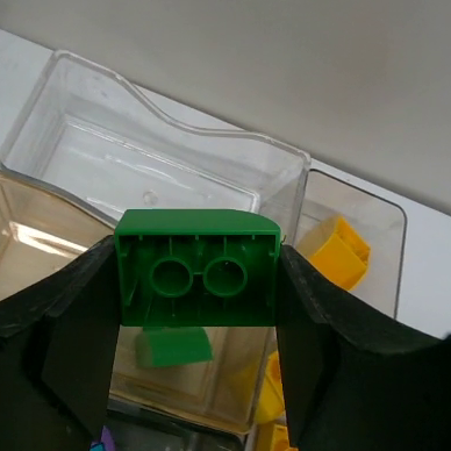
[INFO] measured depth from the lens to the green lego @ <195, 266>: 129 millimeters.
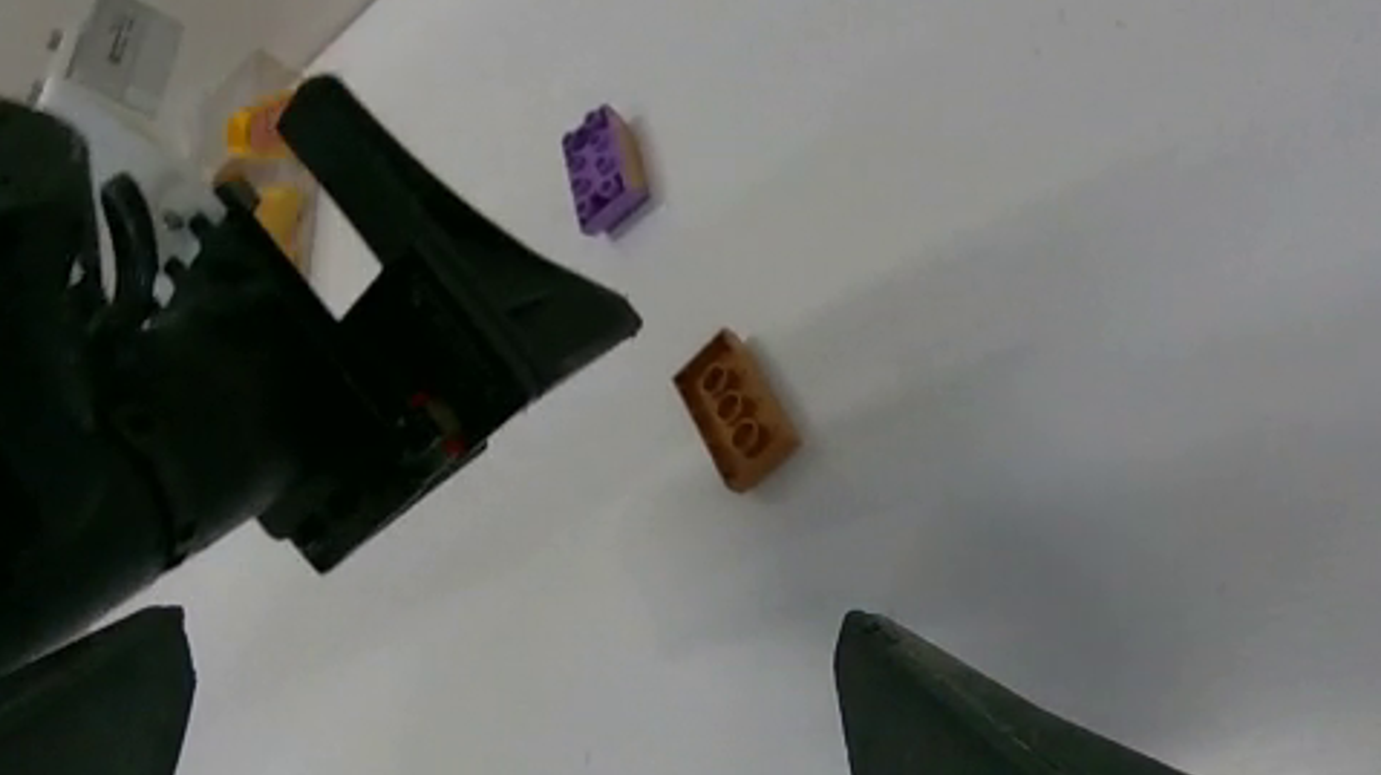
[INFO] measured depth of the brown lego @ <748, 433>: 438 millimeters.
